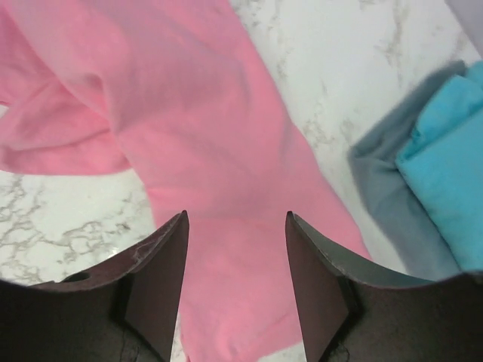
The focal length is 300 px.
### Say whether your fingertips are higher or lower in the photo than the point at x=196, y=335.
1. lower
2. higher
2

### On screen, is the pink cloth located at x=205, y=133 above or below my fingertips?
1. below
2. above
2

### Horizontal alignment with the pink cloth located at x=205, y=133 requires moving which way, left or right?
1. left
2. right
1

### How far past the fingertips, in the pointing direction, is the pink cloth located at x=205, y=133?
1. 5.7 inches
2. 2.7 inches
1

